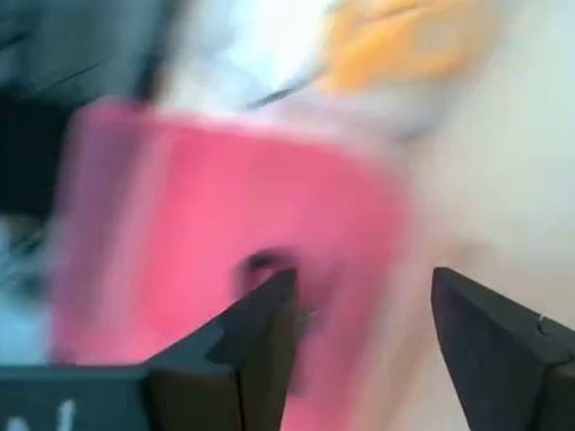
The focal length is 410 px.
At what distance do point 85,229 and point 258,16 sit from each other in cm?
21.6

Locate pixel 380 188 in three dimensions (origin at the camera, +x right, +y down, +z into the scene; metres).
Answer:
(0.053, -0.015, 0.228)

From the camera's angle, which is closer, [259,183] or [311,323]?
[311,323]

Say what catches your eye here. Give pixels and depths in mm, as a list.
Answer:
- black spring keychain [261, 264]: 284 mm

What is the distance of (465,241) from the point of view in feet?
0.636

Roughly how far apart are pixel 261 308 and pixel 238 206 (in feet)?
0.743

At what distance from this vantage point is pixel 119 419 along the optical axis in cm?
3.7

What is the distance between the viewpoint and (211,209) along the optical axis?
325 mm

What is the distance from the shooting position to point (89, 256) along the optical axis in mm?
351

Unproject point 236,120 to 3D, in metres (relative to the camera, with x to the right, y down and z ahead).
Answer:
(-0.038, -0.072, 0.315)

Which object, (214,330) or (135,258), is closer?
(214,330)

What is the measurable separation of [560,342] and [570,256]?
0.130 meters

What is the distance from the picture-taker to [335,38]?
0.259m

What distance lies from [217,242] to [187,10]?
0.213 meters

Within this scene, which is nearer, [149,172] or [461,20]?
[461,20]

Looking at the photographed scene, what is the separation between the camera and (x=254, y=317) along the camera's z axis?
7.7cm

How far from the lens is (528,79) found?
7.15 inches

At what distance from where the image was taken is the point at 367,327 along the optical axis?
0.225 meters
